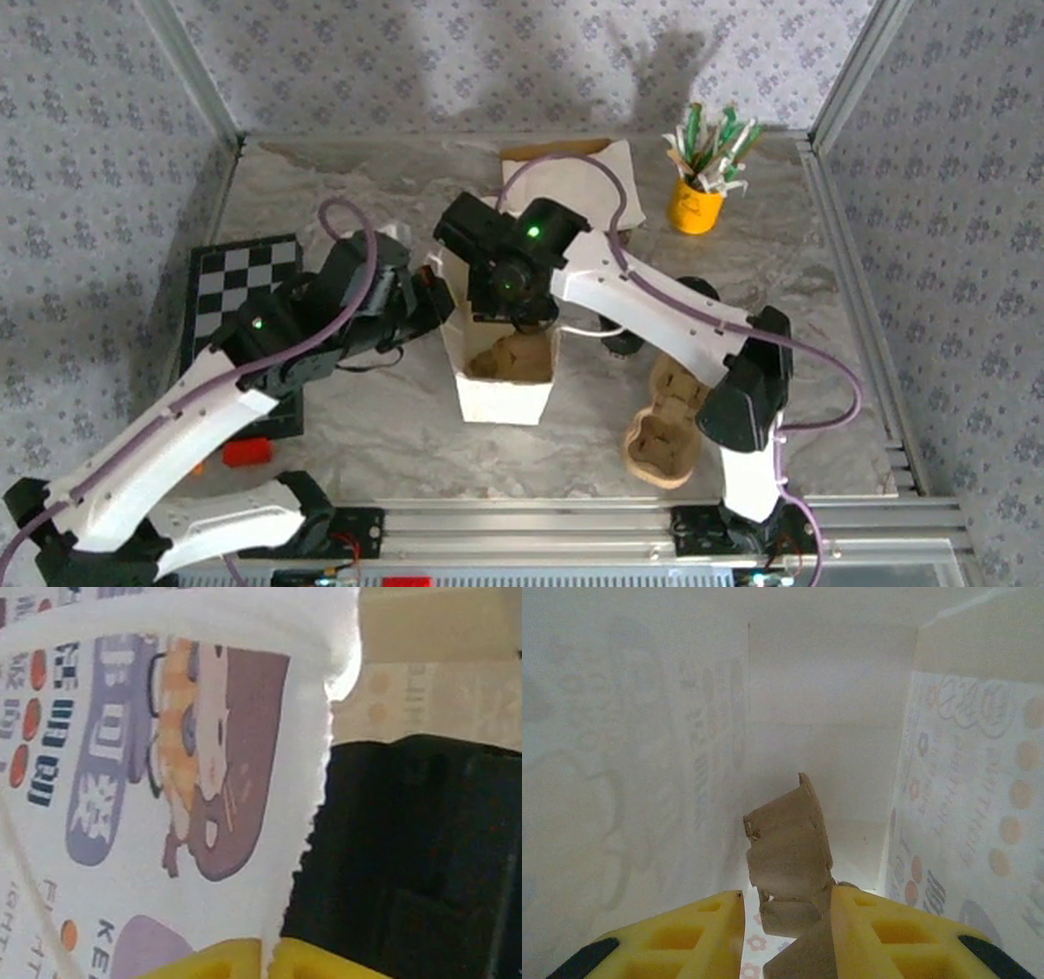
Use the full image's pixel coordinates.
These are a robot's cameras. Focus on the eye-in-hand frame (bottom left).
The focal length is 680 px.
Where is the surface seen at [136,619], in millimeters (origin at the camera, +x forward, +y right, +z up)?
(115, -22, 28)

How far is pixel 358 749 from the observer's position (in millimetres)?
122

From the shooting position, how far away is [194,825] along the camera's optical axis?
4.72 inches

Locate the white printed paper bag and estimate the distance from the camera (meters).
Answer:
(139, 761), 0.140 meters

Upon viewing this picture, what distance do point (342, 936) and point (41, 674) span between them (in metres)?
0.111

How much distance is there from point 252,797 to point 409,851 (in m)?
0.031

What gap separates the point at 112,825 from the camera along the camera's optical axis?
149 millimetres

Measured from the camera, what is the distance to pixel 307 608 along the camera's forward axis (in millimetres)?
84

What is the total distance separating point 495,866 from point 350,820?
2.8 cm

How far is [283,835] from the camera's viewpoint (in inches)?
3.67

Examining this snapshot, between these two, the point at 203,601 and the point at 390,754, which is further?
the point at 390,754

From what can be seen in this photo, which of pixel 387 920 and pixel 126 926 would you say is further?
pixel 126 926

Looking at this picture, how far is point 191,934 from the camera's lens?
0.120 m

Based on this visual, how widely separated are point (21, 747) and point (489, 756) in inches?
5.27

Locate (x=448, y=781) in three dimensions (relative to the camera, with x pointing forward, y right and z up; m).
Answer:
(0.111, 0.030, 0.000)

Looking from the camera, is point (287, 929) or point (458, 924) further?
point (287, 929)

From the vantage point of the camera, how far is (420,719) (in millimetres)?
235

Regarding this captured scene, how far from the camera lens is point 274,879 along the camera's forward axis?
9.5 centimetres
